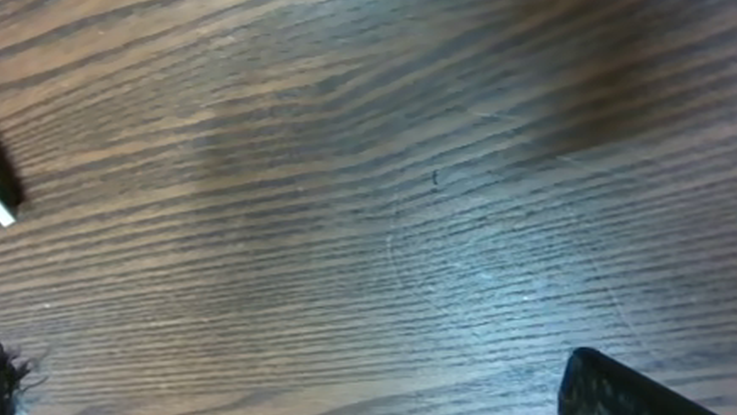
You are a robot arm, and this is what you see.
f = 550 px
the spot at (632, 329) range from camera = 14.6 centimeters
far object the spot at (165, 373) vs the spot at (315, 182) = The spot at (165, 373)
distance from camera to the spot at (61, 165) = 15.6 centimeters
the spot at (315, 182) ↔ the spot at (536, 26) distance = 6.3 centimeters
